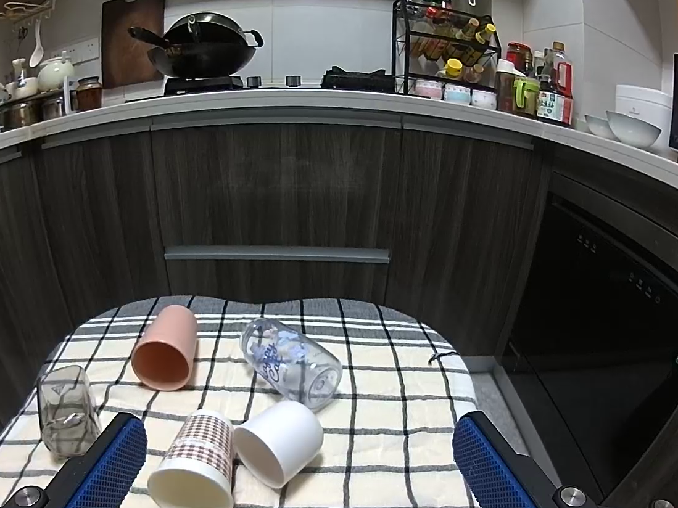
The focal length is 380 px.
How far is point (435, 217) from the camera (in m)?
0.899
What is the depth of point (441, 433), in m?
0.386
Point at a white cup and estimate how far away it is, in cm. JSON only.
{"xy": [280, 443], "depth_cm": 31.0}
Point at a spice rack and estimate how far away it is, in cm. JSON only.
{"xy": [445, 42], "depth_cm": 96.9}
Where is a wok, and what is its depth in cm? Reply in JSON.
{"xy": [202, 49], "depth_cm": 83.5}
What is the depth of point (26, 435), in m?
0.352
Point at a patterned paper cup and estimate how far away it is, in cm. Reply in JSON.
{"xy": [195, 468], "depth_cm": 27.2}
